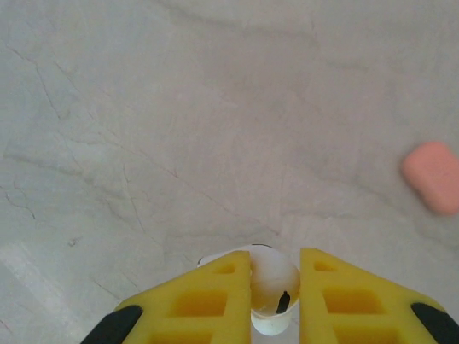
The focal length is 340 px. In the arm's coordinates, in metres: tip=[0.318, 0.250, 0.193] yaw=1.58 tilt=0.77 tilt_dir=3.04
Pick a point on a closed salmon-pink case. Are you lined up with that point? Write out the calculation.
Closed salmon-pink case: at (440, 177)
Going straight down, the gripper lands at: (274, 269)
Gap right in the picture ≈ 0.156 m
Gap up in the picture ≈ 0.060 m
Picture right, in the arm's axes = (cos(yaw), sin(yaw)) = (cos(1.58), sin(1.58)) = (-0.009, 1.000)
Picture up, in the arm's axes = (-sin(yaw), cos(yaw)) = (-1.000, -0.009)
Move = gap right * picture right + gap up * picture up = 0.156 * (-0.009, 1.000) + 0.060 * (-1.000, -0.009) = (-0.061, 0.155) m
Target = tip + move = (0.318, 0.250) + (-0.061, 0.155) = (0.257, 0.405) m
Distance to move = sqrt((-0.061)^2 + 0.155^2) = 0.167 m
Lined up (within 0.02 m)? 0.167 >= 0.02, so no
